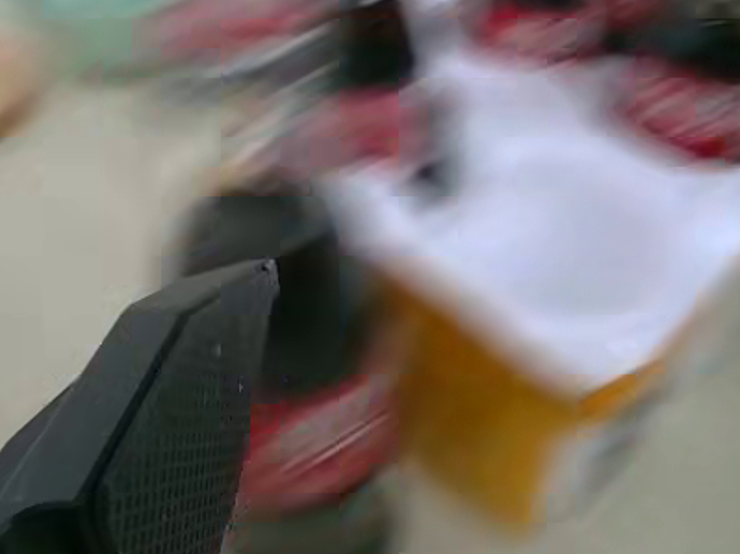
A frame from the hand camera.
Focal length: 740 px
In camera coordinates, the surface at x=538, y=147 has a depth of 0.229 m.
The photo places the surface at x=687, y=13 at a depth of 0.210 m.
From where the picture was taken, the surface at x=672, y=232 is about 0.201 m away.
A straight line from the surface at x=687, y=13 to the surface at x=653, y=339 would be 0.111 m long.
